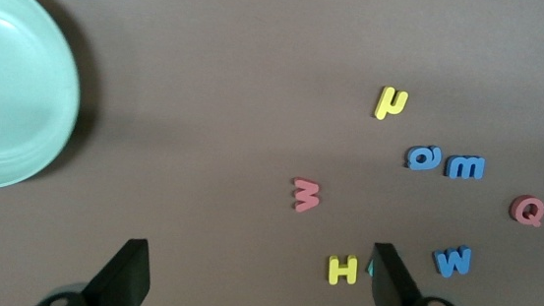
### does the tool need to go right to center on the green plate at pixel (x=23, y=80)
Answer yes or no.
no

### Tell me the distance between the camera and the green plate. Round it.
35 cm.

### What's the image-vertical offset of the green plate from the gripper's line in the wrist camera? Round it.
Target offset 8 cm up.

